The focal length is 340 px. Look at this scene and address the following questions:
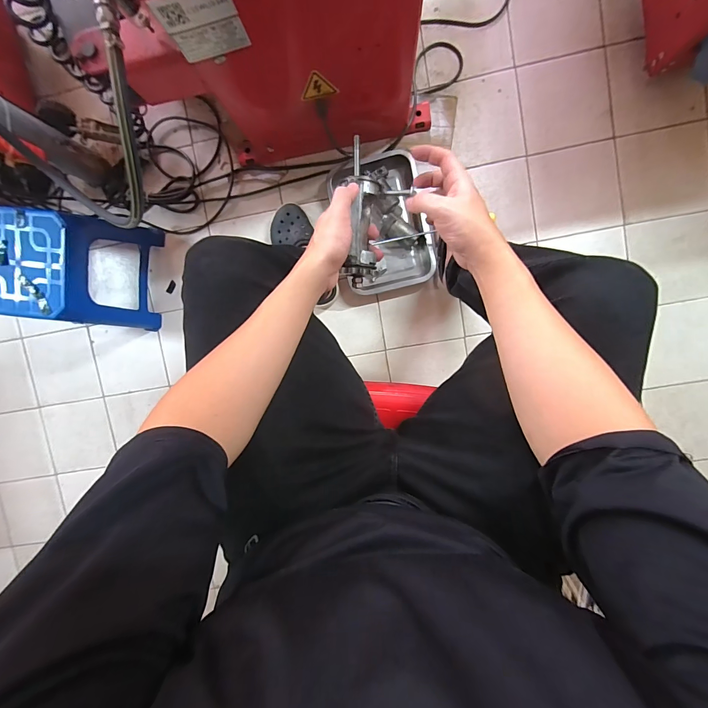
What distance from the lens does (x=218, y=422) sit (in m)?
0.298

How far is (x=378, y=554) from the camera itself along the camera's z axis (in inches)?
10.08

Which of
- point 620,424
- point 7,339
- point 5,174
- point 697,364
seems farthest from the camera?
point 7,339

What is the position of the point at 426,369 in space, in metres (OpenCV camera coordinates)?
(0.192, 0.038, 0.896)

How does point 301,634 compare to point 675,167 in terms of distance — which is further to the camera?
point 675,167

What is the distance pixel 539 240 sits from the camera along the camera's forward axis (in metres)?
0.825

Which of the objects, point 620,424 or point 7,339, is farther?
point 7,339

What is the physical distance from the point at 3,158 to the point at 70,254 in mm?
225

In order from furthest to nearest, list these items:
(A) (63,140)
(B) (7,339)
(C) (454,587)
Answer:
(B) (7,339), (A) (63,140), (C) (454,587)

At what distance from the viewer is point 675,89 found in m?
0.781

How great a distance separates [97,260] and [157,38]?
2.109 ft

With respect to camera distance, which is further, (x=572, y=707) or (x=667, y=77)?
(x=667, y=77)

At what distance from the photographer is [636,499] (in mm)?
233

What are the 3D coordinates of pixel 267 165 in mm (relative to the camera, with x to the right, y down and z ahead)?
(-221, -485, 863)

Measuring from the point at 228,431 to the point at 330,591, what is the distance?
0.506 ft

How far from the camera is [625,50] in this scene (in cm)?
78.2

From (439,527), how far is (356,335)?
618 millimetres

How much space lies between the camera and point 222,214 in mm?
884

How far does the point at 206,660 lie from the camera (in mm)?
179

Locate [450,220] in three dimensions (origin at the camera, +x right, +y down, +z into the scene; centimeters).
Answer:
(9.6, -13.3, 33.5)

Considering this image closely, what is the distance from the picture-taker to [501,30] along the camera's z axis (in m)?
0.792

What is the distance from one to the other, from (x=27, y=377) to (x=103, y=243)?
0.472 metres

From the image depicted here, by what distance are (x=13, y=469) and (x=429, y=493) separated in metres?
1.304
